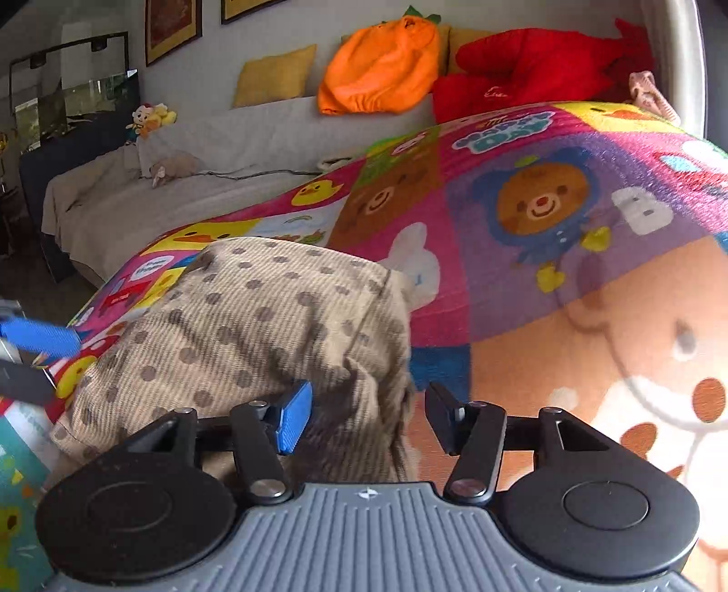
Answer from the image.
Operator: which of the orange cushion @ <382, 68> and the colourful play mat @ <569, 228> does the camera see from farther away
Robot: The orange cushion.
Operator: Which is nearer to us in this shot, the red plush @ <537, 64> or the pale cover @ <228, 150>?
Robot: The red plush.
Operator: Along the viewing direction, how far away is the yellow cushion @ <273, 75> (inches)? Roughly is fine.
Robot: 43 inches.
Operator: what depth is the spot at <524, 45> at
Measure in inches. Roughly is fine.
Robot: 20 inches.
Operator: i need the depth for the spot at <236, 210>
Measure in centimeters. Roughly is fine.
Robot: 77 centimeters.
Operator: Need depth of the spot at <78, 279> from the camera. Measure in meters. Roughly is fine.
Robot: 1.37 meters.
